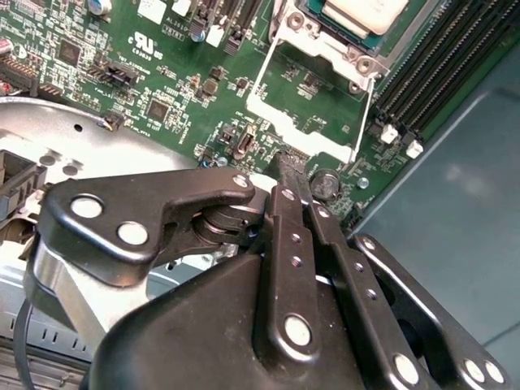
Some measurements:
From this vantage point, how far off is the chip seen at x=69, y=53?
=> Roughly 7.4 inches.
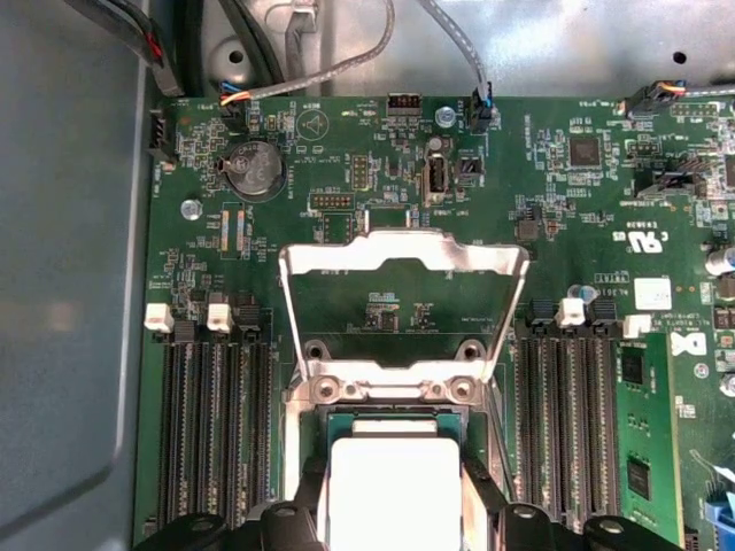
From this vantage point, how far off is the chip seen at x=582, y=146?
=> Roughly 6.7 inches.
